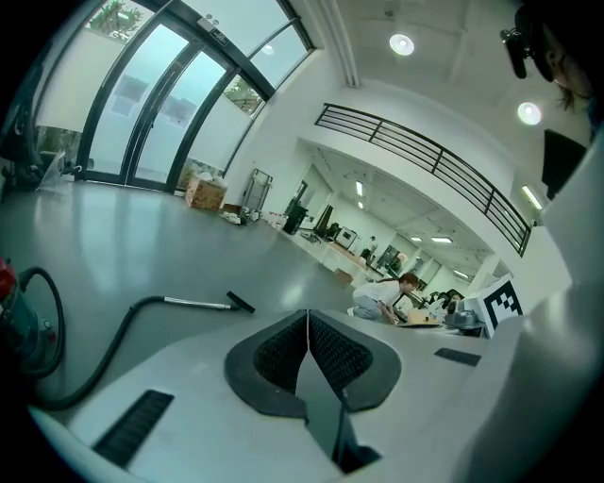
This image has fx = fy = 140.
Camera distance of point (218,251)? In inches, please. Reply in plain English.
Measured from the camera, point (218,251) is 59.0 inches away.
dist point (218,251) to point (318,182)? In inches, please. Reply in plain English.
distance from point (218,251) to point (318,182) is roughly 208.5 inches
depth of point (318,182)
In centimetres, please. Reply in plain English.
In camera coordinates, point (318,182) has a depth of 584.0 centimetres.
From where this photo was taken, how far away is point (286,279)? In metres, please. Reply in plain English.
The camera sees point (286,279) at a depth of 1.775 metres.
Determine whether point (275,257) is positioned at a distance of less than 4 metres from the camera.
yep
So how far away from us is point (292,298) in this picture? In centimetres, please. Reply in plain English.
The range from the camera to point (292,298) is 149.5 centimetres.
